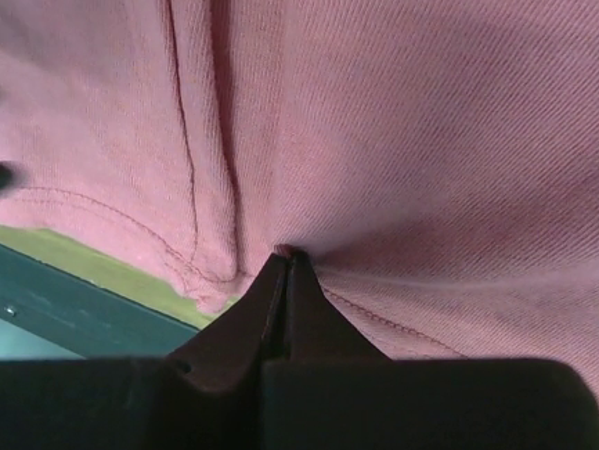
[INFO] point (522,212) depth (from camera) (meters): 0.10
[INFO] camera depth of point (594,107) (meters): 0.08
[INFO] 3D distance between point (313,158) and point (522,212) (meters): 0.04
[INFO] point (360,117)-to-point (204,175) depth gap (meters): 0.04
[INFO] sensor-to-point (119,87) distance (meters): 0.13
